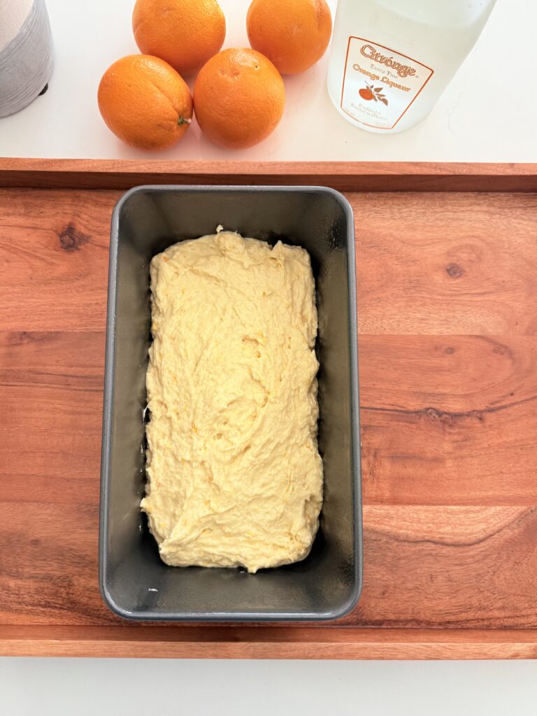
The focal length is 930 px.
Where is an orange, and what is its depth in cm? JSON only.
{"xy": [238, 98], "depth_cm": 57.8}
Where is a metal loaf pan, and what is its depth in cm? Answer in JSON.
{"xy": [128, 401], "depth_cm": 54.1}
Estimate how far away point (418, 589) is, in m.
0.560
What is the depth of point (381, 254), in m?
0.598
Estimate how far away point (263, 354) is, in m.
0.558
